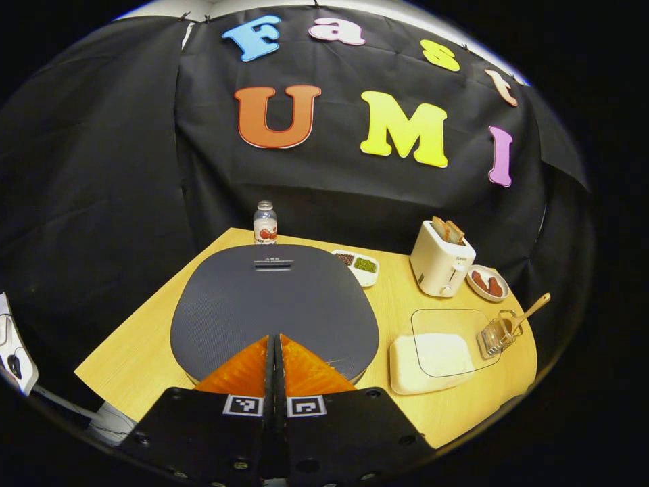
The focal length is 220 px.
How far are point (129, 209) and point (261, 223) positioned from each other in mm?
513

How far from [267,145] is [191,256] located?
64.5 cm

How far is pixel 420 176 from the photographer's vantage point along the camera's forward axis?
68.2 centimetres

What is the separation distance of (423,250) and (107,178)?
1.000 metres

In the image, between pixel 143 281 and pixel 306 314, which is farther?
pixel 143 281

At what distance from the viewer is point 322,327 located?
0.171m

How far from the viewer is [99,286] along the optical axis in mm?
428

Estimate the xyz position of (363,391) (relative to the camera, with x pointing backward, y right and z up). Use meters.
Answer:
(-0.069, 0.020, -0.069)

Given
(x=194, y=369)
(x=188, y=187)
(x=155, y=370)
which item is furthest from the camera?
(x=188, y=187)

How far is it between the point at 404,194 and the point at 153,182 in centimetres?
90.5

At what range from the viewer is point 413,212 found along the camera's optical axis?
0.736m

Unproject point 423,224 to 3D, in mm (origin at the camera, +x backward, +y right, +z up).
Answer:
(-581, 292, 62)

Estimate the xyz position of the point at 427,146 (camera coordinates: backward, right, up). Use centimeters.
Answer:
(-62.5, 38.1, 37.7)

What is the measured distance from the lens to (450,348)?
32.3 cm

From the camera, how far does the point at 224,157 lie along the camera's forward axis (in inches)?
25.75

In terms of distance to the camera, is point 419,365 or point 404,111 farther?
point 404,111

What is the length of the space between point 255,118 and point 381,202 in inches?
21.50

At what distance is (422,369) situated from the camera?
0.281 m

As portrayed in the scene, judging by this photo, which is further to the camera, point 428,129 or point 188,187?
point 188,187

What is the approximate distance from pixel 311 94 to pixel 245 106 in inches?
9.26

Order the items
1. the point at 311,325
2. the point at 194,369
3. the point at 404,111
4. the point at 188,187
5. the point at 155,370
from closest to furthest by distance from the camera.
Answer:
the point at 194,369
the point at 311,325
the point at 155,370
the point at 404,111
the point at 188,187

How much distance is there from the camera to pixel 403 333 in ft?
1.312

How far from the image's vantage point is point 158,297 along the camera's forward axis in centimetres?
38.2
